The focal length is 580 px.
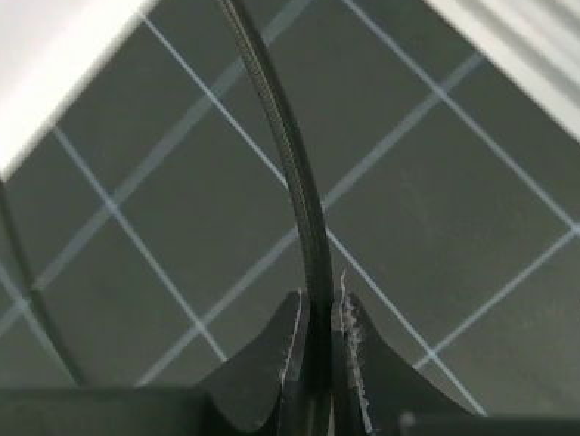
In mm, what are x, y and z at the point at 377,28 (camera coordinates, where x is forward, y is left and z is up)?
(354, -54, 115)

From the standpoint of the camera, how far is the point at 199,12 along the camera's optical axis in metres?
0.402

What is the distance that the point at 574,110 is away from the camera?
0.305m

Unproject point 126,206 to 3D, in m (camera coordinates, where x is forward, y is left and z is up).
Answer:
(0.408, 0.112, 0.008)

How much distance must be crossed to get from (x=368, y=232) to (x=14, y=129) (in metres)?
0.278

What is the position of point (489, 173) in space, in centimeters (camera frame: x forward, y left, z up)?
(32.0, -11.3, 2.5)

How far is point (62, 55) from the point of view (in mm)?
421

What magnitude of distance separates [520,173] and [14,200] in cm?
35.9

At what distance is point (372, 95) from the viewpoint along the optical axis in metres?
0.350

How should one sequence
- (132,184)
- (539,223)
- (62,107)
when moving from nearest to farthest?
(539,223)
(132,184)
(62,107)

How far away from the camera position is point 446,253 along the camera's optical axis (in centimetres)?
32.4

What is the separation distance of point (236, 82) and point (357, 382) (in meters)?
0.324

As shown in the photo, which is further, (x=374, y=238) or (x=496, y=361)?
(x=374, y=238)

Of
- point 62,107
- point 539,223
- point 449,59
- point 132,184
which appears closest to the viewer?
point 539,223

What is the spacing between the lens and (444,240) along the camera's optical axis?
0.325m

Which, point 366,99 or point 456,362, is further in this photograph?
point 366,99

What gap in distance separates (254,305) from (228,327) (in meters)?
0.023

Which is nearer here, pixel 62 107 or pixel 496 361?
pixel 496 361

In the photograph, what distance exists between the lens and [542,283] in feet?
0.996

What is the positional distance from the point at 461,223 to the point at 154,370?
8.67 inches

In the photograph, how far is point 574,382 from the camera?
292 millimetres

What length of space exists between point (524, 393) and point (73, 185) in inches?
13.03

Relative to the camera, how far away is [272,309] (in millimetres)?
360
